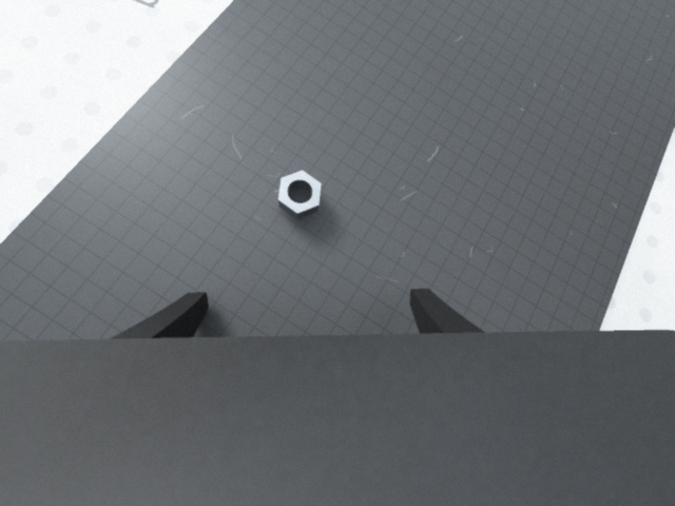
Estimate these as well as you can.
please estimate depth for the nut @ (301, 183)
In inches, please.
5.8 inches
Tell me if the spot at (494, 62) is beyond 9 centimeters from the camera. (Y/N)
Y
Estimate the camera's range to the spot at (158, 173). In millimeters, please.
144 millimeters
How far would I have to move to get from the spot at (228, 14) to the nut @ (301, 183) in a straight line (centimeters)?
9.3 centimeters
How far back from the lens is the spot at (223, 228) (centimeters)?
14.2 centimeters
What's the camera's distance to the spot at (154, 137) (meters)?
0.147 meters
